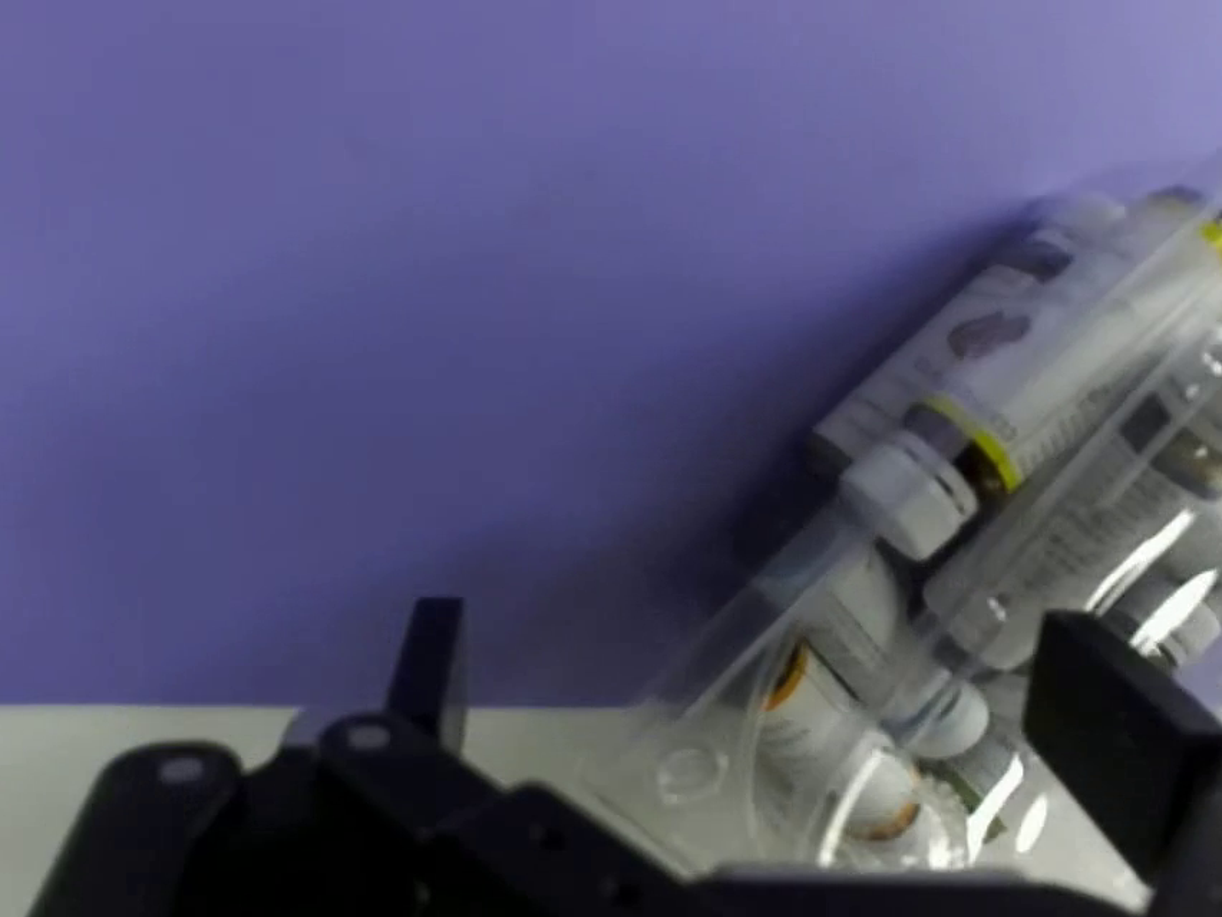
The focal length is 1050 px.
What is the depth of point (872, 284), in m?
0.22
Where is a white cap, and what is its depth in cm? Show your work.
Location: (904, 490)
Edge pixels: (866, 452), (951, 537)
Size in pixels = √((951 - 866)² + (537 - 452)²) = 120 px
Actual size ≈ 2.1 cm
Distance = focal length · actual size / size in pixels = 1050 · 2.1 / 120 = 18.4 cm
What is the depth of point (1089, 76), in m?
0.22
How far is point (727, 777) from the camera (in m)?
0.25
